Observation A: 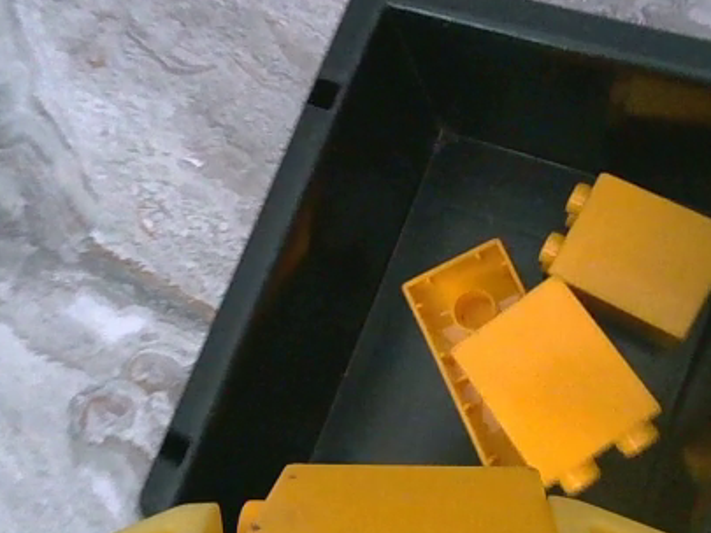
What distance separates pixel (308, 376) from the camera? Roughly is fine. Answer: 20 centimetres.
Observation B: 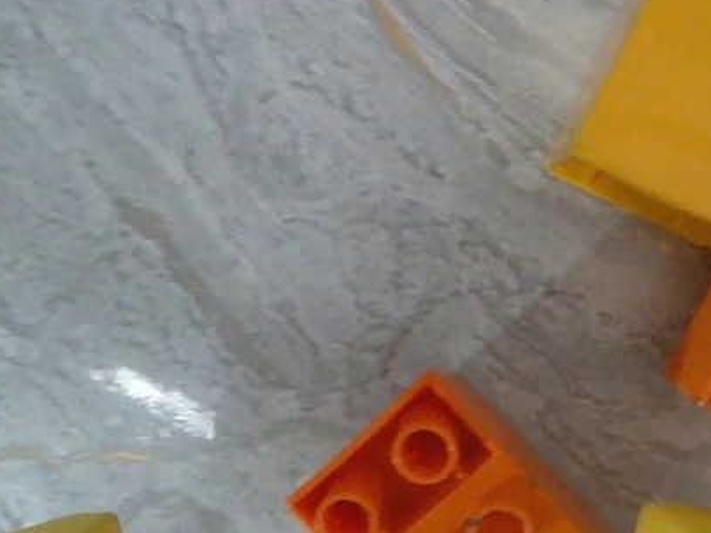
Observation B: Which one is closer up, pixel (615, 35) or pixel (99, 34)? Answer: Pixel (615, 35).
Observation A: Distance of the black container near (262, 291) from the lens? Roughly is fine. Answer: 16 centimetres.
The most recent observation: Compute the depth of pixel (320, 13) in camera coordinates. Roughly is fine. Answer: 12 centimetres.
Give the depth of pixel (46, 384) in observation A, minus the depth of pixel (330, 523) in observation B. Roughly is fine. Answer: 16 centimetres.
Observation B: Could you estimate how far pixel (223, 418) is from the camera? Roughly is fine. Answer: 13 centimetres.
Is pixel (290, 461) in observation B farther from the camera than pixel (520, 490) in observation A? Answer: Yes.
